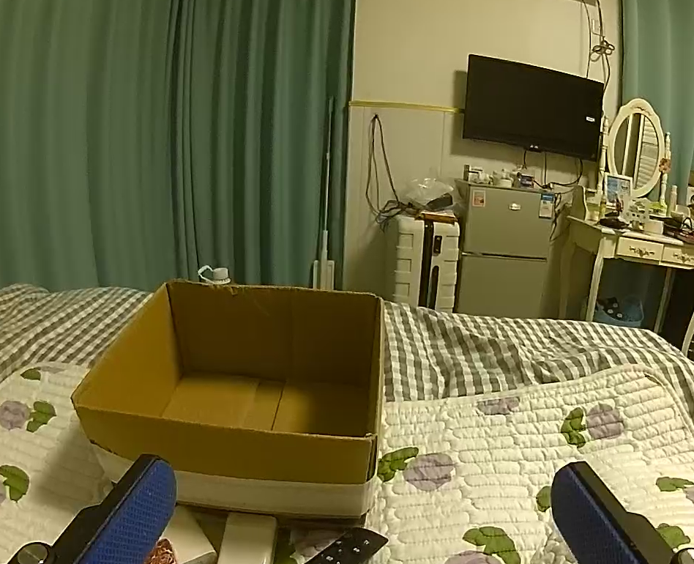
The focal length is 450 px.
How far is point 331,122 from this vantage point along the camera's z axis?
2.222m

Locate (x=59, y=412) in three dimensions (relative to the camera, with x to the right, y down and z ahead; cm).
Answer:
(-29.7, 12.5, 38.2)

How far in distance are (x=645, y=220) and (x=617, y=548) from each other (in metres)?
2.273

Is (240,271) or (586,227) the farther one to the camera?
(240,271)

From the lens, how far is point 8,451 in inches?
12.47

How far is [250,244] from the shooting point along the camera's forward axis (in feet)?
7.773

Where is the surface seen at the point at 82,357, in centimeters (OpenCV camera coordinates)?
(-32.0, 8.3, 47.2)

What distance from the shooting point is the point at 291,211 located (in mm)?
2349

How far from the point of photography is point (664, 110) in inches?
74.19

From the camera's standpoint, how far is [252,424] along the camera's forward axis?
408 millimetres

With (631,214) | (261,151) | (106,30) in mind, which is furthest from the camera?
(261,151)

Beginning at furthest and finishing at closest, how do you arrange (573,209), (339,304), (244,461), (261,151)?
(261,151) → (573,209) → (339,304) → (244,461)

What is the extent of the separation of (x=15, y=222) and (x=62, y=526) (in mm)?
1229

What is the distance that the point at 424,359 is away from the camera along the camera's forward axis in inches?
20.89

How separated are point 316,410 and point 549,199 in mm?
1745

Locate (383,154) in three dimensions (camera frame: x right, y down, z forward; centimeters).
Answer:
(17.6, -64.0, 219.1)

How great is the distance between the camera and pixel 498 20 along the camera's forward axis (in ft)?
6.421

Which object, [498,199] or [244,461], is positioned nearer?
[244,461]

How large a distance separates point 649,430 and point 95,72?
1.923 metres

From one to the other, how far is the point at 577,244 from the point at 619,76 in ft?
3.352

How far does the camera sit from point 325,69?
7.045ft

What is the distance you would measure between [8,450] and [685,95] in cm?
294.8
